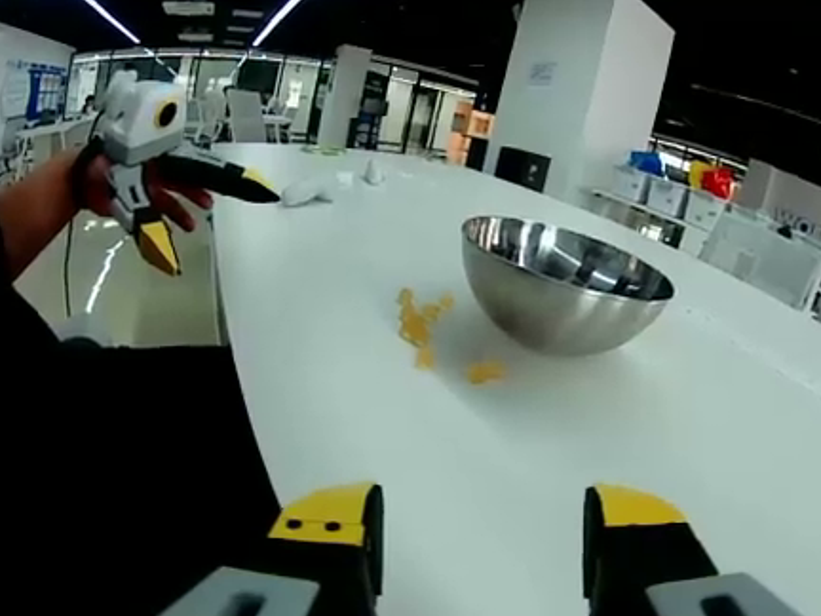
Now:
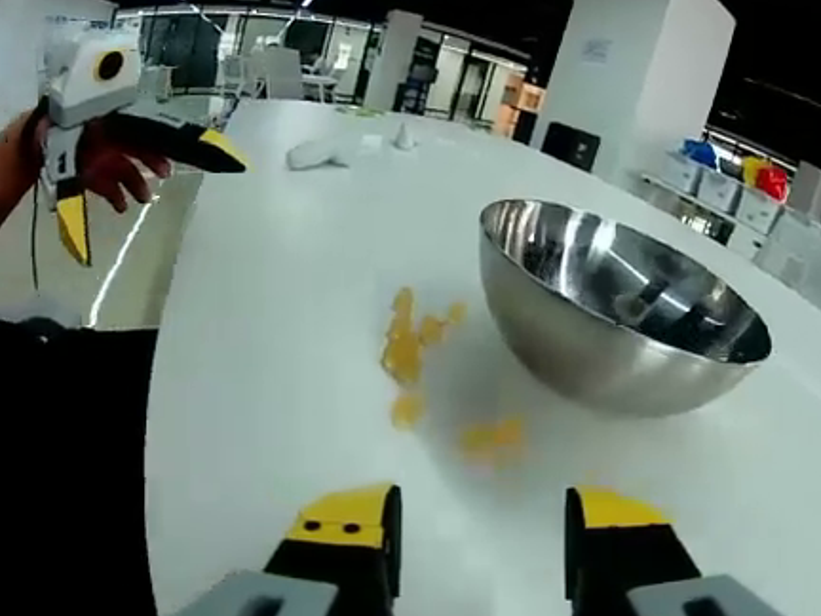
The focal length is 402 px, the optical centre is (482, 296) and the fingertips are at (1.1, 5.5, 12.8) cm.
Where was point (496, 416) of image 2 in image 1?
[486, 362]
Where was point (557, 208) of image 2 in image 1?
[514, 220]
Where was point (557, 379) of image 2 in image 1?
[528, 337]
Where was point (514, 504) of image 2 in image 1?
[512, 420]
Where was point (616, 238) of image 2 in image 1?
[559, 240]
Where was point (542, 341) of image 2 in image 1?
[516, 309]
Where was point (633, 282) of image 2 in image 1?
[571, 266]
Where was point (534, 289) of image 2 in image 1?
[507, 270]
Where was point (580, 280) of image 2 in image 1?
[536, 267]
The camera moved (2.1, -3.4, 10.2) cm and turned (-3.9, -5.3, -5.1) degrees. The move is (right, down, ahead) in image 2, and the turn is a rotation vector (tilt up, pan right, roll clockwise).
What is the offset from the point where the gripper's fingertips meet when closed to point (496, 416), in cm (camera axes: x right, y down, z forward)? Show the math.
Match in image 1: (486, 362)
Lens distortion: small
Corrected for the turn = (486, 362) rotated by (3.9, 5.3, 5.1) degrees = (518, 336)
Parallax in y = 336 - 416 = -80 px
Pixels from centre = 336 - 296 = 40 px
Depth = (focal length * move down - pixels from centre * move ahead) / parallax = (402 * (-3.4) - 40 * 10.2) / (-80) = (-1366.8 - 408) / (-80) = -1774.8 / (-80) = 22.2 cm
Right of the camera ≈ 0.8 cm
Down from the camera ≈ 6.9 cm
Offset = (right, down, depth) - fingertips = (0.8, 6.9, 22.2) - (1.1, 5.5, 12.8) = (-0.3, 1.4, 9.4) cm
Between the fingers? no
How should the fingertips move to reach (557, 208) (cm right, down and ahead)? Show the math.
Match in image 1: (514, 220)
Lens distortion: too large to triangulate
Estimated depth ≈ 30.2 cm
Right of the camera ≈ 5.8 cm
Down from the camera ≈ -6.9 cm
Offset = (right, down, depth) - fingertips = (5.8, -6.9, 30.2) - (1.1, 5.5, 12.8) = (4.7, -12.4, 17.4) cm
Between the fingers? no
